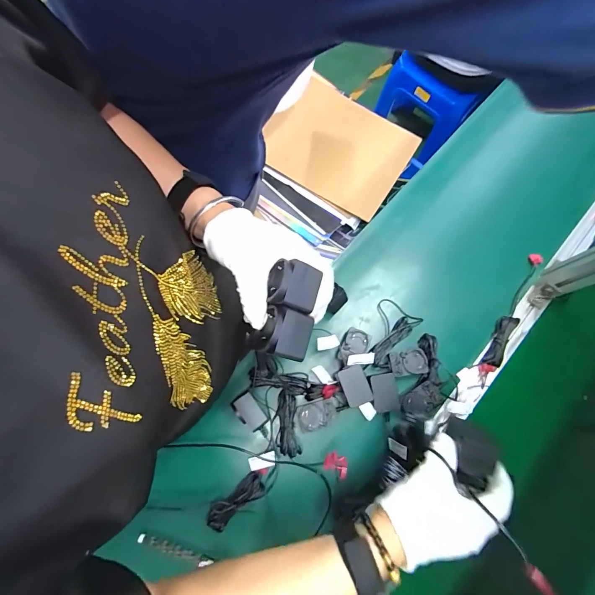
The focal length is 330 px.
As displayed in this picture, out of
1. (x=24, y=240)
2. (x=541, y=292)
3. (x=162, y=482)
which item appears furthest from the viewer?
(x=541, y=292)

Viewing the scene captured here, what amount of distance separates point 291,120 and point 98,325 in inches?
35.33

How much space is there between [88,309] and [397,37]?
0.691 feet

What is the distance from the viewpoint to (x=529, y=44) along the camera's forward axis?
112mm

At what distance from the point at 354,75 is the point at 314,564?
2.200 m

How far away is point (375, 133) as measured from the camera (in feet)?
2.983

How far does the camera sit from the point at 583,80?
4.38 inches

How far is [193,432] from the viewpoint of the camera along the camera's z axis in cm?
52.2

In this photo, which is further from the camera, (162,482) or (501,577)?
(501,577)

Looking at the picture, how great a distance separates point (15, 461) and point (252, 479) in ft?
1.335

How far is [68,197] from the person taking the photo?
0.182 m

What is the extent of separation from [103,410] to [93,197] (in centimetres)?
12.4

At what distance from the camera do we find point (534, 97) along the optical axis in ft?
0.441

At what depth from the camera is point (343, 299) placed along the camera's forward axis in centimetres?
55.3

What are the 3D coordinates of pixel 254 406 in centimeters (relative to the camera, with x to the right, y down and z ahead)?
(-6.6, 16.7, 50.6)

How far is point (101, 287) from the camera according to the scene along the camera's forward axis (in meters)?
0.200

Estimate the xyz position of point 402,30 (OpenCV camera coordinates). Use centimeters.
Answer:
(4.4, -11.3, 14.0)

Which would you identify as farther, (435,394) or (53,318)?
(435,394)

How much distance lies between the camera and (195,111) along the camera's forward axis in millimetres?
309

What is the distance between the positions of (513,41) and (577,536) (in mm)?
900

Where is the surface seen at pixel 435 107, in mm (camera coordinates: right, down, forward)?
(471, -648, 1131)

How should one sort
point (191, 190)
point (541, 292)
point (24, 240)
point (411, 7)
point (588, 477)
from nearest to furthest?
1. point (411, 7)
2. point (24, 240)
3. point (191, 190)
4. point (541, 292)
5. point (588, 477)

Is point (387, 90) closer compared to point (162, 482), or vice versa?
point (162, 482)
